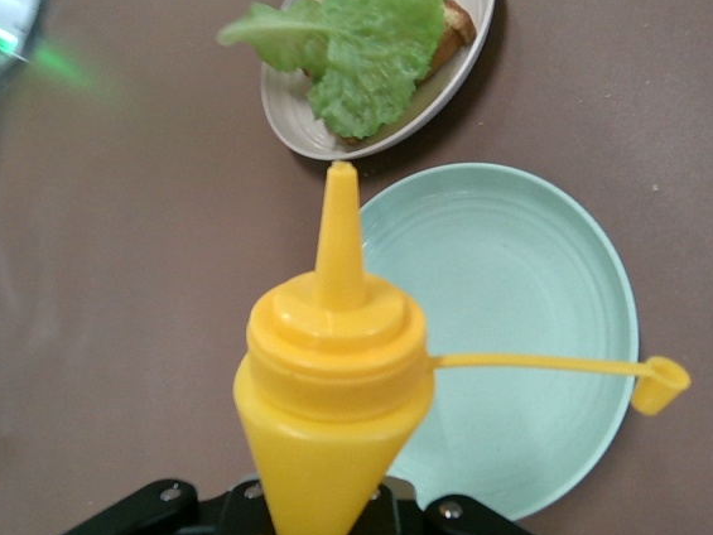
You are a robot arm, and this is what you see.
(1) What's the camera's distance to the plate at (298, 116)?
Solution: That's 39.5 cm.
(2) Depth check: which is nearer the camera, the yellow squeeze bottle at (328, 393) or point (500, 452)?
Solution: The yellow squeeze bottle at (328, 393), it seems.
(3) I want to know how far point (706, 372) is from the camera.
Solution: Depth: 21.7 cm.
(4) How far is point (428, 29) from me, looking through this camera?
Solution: Depth: 31.2 cm.
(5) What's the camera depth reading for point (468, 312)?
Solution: 28.4 cm or so.
